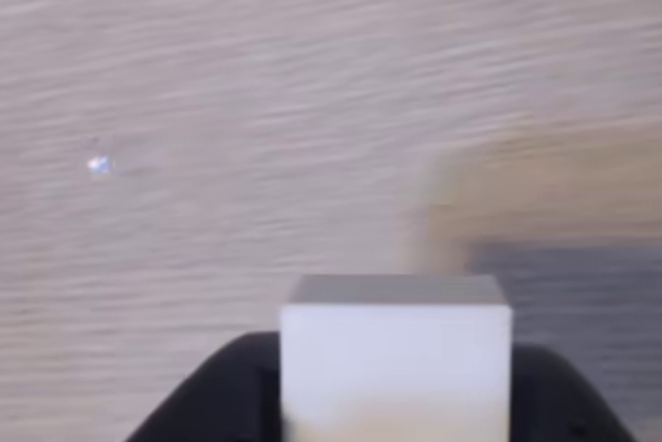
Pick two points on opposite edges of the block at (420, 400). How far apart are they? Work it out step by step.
Real size: about 2.8 cm
Edges: (282, 400), (508, 400)
Size in pixels = 508 - 282 = 226 px
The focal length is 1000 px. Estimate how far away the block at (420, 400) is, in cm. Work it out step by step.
Distance from the camera = focal length * real size / size in pixels = 1000 * 2.8 / 226 = 12.4 cm
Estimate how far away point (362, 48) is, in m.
0.198
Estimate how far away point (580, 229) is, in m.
0.189
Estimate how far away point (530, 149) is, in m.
0.191
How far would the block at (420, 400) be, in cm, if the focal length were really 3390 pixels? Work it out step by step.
Distance from the camera = focal length * real size / size in pixels = 3390 * 2.8 / 226 = 42.0 cm
